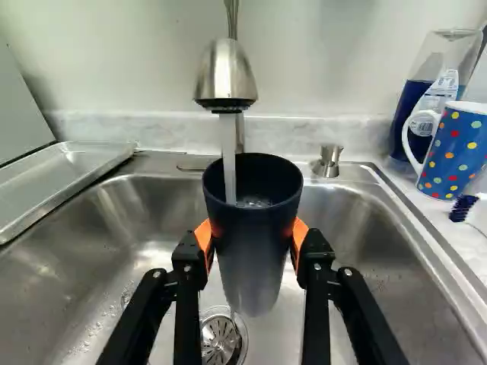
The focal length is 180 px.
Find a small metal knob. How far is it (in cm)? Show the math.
Location: (329, 161)
Endpoints: (323, 176), (328, 143)
Span in the image = √((328 - 323)² + (176 - 143)²) = 33 px
Actual span ≈ 6.5 cm
Distance = focal length · actual span / span in the image = 180 · 6.5 / 33 = 35.5 cm
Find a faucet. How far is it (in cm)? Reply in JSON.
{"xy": [226, 71], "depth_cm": 13.2}
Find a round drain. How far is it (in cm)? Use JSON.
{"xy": [221, 338], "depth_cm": 32.7}
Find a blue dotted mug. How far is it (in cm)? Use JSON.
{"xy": [456, 151], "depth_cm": 25.9}
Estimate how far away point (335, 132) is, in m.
0.415
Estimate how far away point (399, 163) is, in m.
0.367
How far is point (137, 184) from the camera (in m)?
0.389
